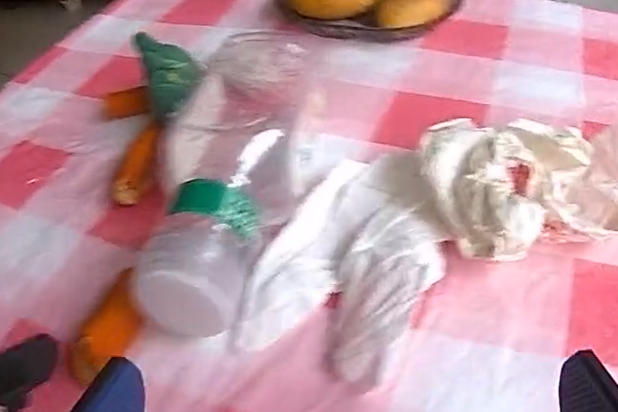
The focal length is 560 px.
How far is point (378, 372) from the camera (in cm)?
19.6
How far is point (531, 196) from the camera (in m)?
0.224
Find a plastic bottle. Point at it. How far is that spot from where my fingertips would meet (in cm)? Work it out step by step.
Where the fingertips would meet: at (356, 365), depth ≈ 12.9 cm
Plastic bottle: at (234, 142), depth ≈ 21.6 cm
Ahead = object depth − fingertip depth = 21.6 − 12.9 = 8.7 cm
Right of the fingertips ≈ -4.8 cm
Down from the fingertips ≈ -6.5 cm
Distance = √(ahead² + right² + down²) = √(8.7² + (-4.8)² + (-6.5)²) = 11.9 cm
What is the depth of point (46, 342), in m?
0.167
